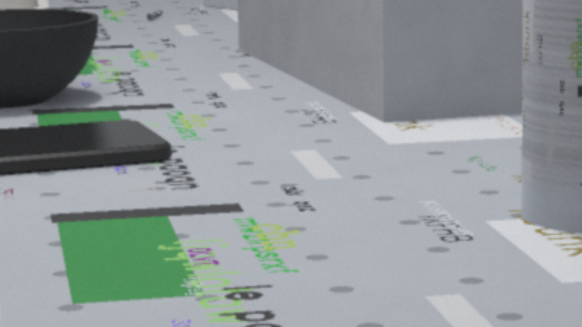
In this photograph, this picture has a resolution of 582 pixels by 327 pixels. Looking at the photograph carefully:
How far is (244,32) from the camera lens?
1.139m

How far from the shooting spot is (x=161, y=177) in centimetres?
75.2

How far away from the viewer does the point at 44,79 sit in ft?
3.041

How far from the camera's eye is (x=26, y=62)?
91.3 cm

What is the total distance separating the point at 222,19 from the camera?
4.357 feet

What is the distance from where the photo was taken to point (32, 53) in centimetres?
91.2
